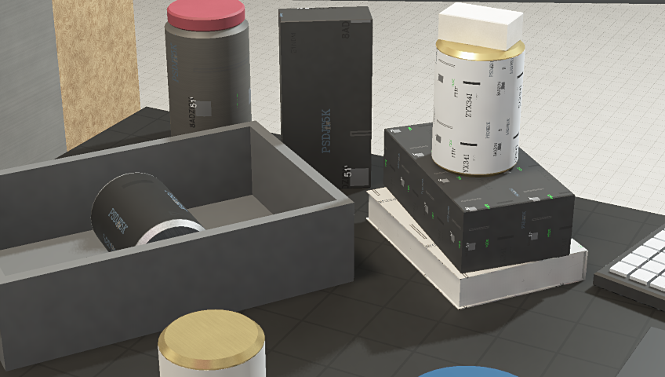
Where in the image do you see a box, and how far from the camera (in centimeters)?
[328, 90], 121.6 centimeters

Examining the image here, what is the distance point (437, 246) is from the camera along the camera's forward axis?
109.0 cm

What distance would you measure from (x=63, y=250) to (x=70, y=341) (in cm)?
16.8

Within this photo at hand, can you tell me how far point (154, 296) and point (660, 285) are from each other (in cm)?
41.3

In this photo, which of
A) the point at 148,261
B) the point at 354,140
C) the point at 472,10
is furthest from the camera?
the point at 354,140

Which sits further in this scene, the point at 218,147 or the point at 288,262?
the point at 218,147

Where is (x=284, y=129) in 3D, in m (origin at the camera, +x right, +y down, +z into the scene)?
(-0.046, -0.057, 1.229)

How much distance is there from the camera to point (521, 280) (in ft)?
3.519

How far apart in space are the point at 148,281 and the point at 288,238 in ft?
0.398

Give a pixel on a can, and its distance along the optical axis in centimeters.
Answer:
(477, 108), 105.0 centimeters

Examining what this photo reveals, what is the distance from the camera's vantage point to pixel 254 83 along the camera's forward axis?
3.393 meters

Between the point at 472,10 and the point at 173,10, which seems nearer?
the point at 472,10

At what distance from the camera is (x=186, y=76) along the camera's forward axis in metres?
1.304

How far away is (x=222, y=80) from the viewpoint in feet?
4.283

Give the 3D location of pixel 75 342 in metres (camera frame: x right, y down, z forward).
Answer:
(-0.199, 0.119, 0.993)

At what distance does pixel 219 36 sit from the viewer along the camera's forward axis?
128.6cm

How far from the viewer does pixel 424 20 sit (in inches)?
152.29

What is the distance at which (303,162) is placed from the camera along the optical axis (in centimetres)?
113.9

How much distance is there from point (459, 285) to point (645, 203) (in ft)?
5.862
